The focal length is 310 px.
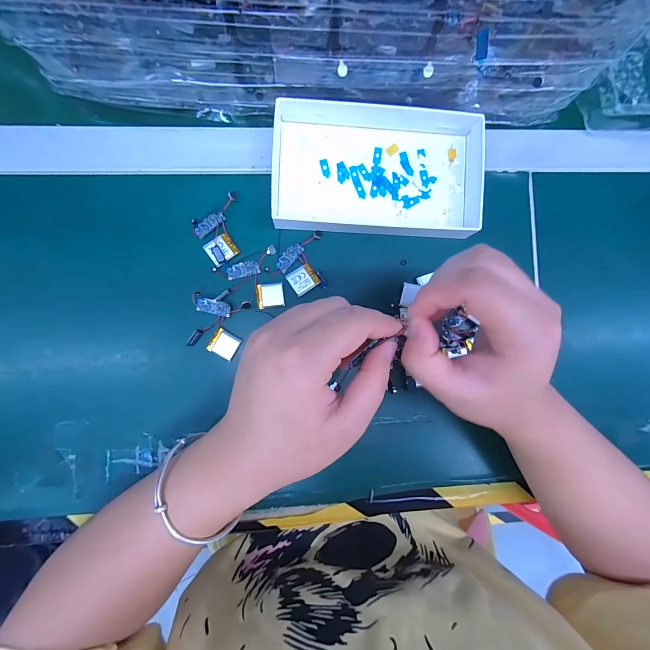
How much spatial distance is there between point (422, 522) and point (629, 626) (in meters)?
0.14

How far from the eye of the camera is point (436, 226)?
0.28 m

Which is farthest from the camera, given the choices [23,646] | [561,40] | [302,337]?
[561,40]

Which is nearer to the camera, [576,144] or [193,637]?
[193,637]

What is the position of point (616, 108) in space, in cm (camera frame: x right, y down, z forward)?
(26.4, -19.6, 27.9)

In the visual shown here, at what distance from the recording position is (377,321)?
0.536ft

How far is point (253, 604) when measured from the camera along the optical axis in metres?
0.23

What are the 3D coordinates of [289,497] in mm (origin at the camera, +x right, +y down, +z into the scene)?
(-30, 148, 264)

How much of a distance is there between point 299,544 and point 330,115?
15.10 inches

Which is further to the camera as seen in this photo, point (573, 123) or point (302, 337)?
point (573, 123)

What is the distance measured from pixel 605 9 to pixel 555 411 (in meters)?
0.26

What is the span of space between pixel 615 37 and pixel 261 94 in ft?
0.86

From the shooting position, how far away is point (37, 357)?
0.25 m

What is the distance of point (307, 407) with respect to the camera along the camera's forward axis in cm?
14.5

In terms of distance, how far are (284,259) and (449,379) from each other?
0.17 m

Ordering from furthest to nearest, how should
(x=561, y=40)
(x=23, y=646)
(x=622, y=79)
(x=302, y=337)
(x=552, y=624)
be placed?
(x=622, y=79) → (x=561, y=40) → (x=552, y=624) → (x=23, y=646) → (x=302, y=337)

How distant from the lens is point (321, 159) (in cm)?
27.3

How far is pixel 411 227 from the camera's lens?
279mm

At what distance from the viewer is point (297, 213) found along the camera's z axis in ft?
0.88

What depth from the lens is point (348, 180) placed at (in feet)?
0.91

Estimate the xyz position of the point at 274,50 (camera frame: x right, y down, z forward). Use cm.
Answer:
(-3.7, -20.2, 22.7)

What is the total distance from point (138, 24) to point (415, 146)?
0.22m

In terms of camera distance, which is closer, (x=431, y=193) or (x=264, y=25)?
(x=264, y=25)
